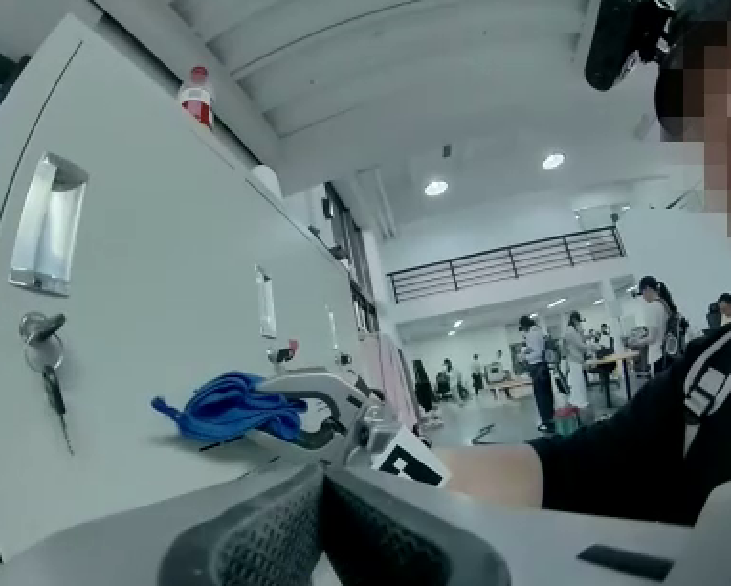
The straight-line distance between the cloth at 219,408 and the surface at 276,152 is 168.1 centimetres.
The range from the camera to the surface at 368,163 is 153.5 centimetres.
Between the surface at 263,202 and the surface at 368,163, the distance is 121.3 centimetres.
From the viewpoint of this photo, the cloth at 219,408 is 21.6 centimetres away.
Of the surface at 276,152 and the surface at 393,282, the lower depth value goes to the surface at 276,152.
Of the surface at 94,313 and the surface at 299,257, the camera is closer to the surface at 94,313.
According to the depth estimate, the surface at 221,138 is 120.9 centimetres from the camera.
